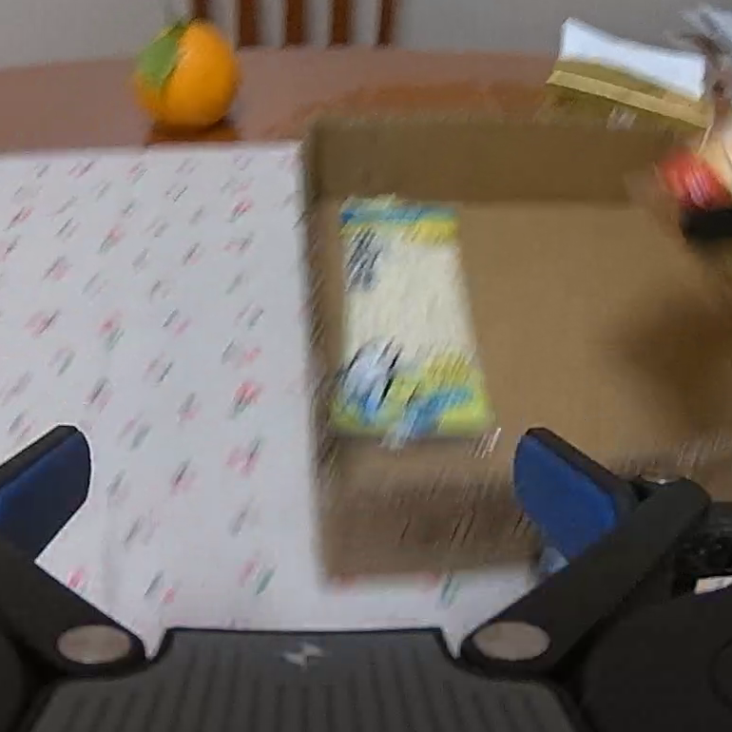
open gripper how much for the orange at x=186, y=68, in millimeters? 80
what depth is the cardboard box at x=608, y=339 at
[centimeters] 35
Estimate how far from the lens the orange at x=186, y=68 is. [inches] 19
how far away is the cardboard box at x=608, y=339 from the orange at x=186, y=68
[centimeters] 34
